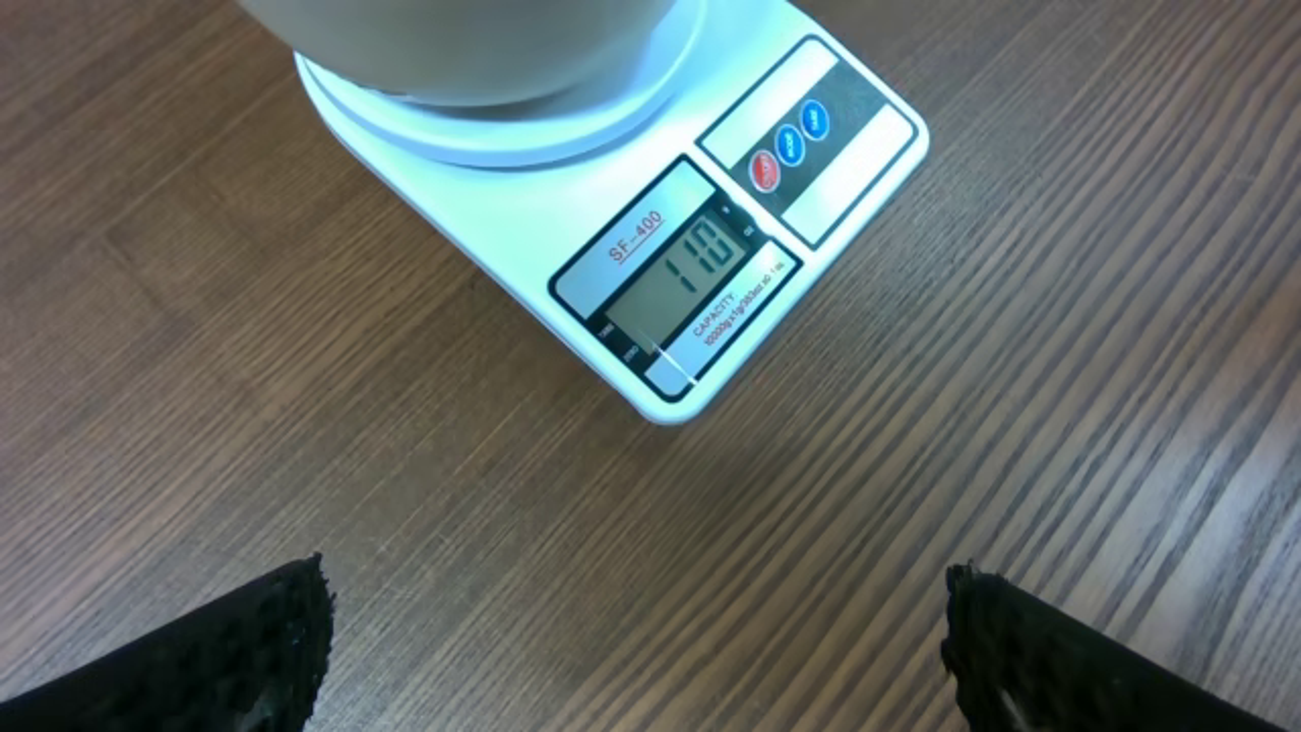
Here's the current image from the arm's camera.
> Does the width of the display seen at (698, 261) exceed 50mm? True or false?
False.
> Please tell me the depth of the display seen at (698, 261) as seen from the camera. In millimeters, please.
Around 215mm.
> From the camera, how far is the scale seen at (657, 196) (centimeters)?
Around 21.8cm.
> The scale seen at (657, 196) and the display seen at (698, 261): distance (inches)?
Around 1.0in.
